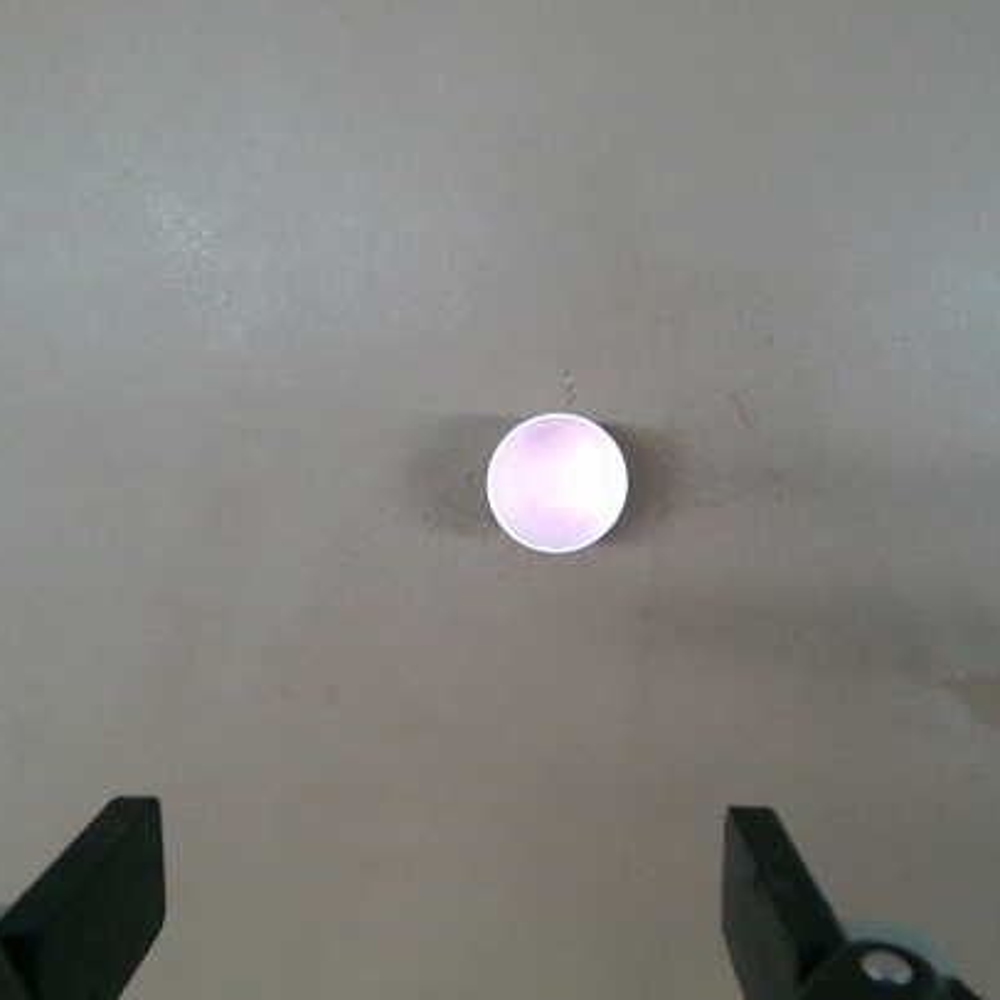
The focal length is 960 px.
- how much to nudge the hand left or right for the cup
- right 4.0 centimeters
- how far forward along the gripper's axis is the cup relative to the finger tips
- approx. 42.2 centimeters
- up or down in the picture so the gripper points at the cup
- up
